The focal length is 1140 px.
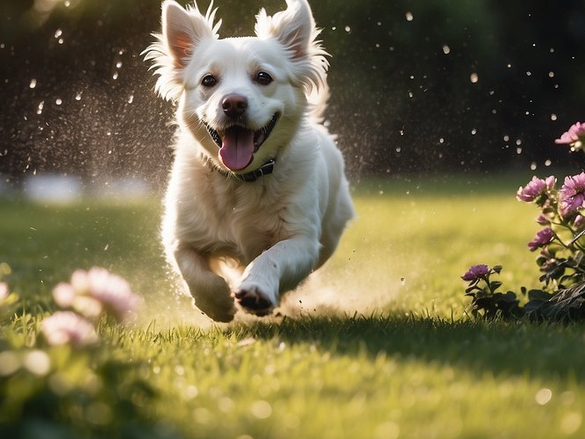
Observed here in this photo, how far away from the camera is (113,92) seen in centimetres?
765

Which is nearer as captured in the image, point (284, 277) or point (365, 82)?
point (284, 277)

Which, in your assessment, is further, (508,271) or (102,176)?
(102,176)

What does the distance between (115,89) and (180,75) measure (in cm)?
252

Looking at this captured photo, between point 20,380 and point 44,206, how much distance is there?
757 centimetres

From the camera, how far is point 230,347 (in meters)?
3.86

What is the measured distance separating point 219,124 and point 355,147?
492cm

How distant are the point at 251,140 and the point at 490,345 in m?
1.44

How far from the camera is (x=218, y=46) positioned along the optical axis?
195 inches

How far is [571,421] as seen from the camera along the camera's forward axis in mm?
2812

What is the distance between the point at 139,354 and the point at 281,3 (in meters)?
8.12

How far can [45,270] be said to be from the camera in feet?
20.2

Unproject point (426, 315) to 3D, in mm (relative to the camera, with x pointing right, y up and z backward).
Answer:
(538, -385, -4640)

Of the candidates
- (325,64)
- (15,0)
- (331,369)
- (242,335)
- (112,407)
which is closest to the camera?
(112,407)

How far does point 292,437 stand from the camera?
2.70m

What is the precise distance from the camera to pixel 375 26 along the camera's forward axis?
1206 centimetres

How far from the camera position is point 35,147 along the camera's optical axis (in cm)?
681

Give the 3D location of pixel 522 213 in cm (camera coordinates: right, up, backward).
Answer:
(180, 5, -908)

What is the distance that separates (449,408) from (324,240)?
288 centimetres

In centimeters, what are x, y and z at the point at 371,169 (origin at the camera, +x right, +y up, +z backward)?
(73, 47, -1065)

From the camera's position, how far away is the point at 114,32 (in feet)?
34.4

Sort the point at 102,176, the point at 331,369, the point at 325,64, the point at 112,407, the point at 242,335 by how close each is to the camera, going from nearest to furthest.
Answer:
1. the point at 112,407
2. the point at 331,369
3. the point at 242,335
4. the point at 325,64
5. the point at 102,176

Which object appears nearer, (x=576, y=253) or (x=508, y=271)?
(x=576, y=253)
